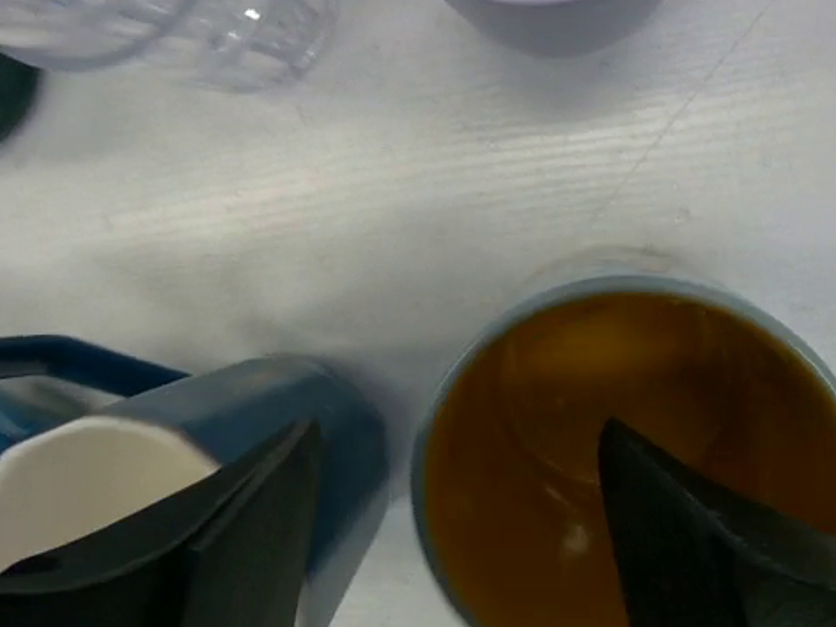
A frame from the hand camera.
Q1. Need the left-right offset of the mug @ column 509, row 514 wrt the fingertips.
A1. right by 14 millimetres

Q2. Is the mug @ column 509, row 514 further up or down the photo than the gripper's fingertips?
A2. down

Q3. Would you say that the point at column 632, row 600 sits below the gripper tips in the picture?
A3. yes

